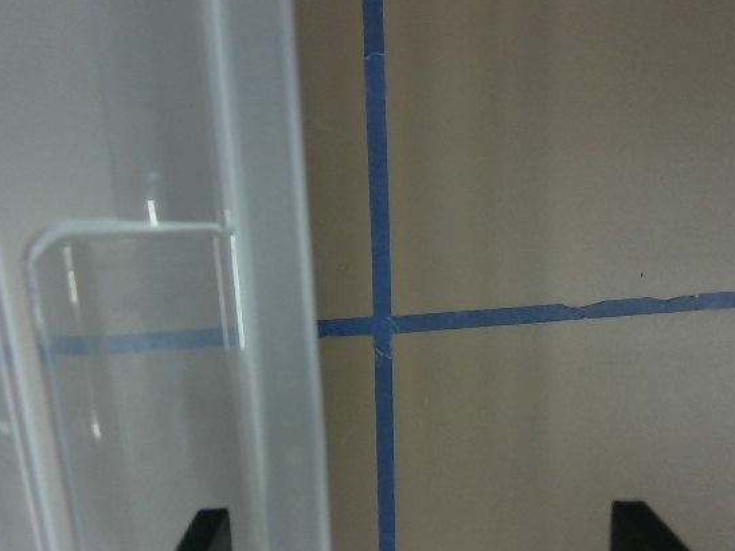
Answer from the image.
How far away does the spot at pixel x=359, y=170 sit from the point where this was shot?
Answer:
Roughly 31.5 cm from the viewpoint.
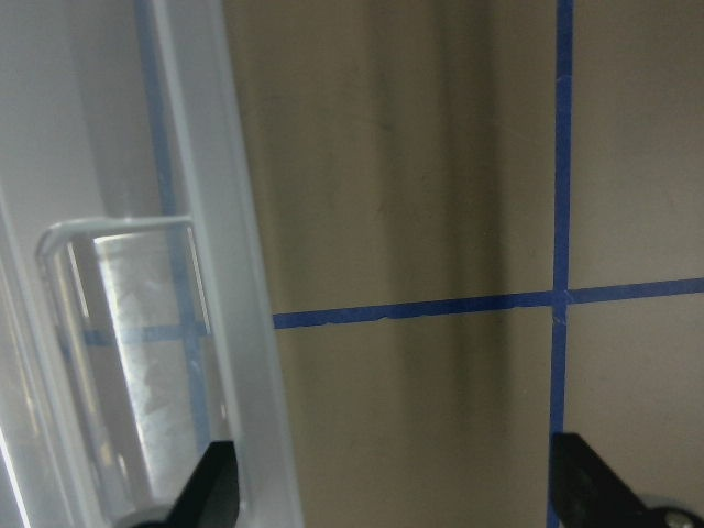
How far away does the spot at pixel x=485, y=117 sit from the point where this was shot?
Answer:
Roughly 30.5 cm from the viewpoint.
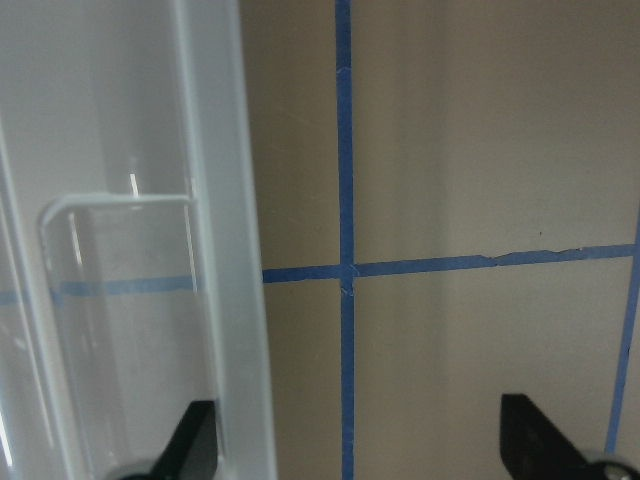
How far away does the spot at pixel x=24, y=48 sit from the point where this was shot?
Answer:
Roughly 26.8 cm from the viewpoint.
